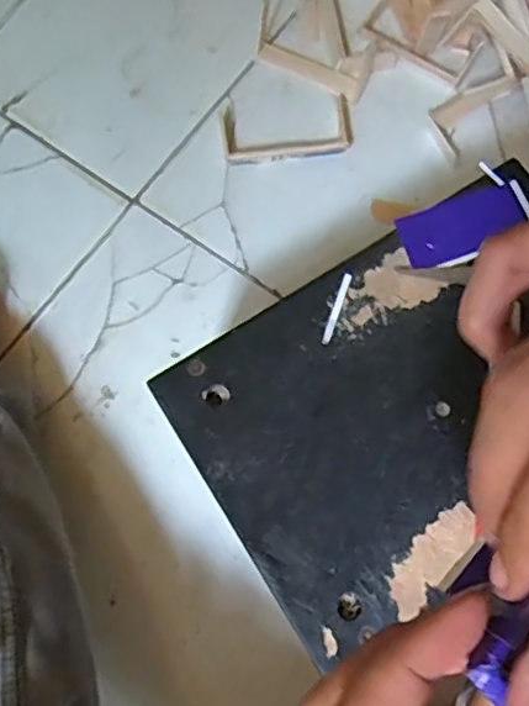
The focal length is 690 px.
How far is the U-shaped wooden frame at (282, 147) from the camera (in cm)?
60.3
